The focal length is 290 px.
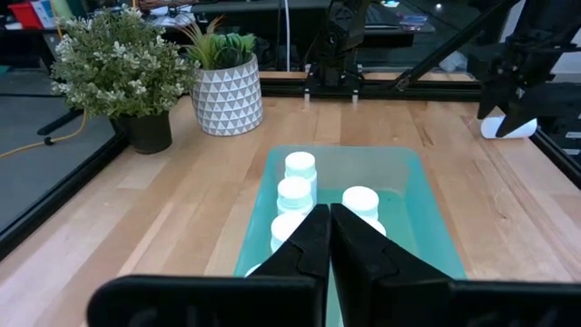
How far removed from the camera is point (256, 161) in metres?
0.488

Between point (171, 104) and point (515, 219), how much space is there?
492 millimetres

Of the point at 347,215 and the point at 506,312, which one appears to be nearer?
the point at 506,312

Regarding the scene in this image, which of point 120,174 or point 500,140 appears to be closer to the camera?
point 120,174

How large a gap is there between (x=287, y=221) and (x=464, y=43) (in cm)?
53.9

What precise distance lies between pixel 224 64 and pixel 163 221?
10.89 inches

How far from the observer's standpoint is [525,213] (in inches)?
14.72

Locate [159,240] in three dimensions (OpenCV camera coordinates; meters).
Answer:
(-0.164, 0.090, 0.358)

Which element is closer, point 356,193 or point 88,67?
point 356,193

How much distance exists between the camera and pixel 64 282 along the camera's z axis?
31.3cm

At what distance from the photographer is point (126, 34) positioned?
0.398 m

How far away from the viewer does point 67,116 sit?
2722 millimetres

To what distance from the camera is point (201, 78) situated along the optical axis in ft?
1.608

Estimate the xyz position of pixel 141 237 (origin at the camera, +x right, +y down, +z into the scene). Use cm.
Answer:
(-18.9, 8.8, 36.2)

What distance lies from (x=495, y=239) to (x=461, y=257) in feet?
0.188

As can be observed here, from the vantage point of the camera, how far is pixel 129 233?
0.367 meters

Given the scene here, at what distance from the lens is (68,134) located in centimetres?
248.8

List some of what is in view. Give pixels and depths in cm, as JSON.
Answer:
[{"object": "tray", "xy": [399, 212], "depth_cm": 38.1}]
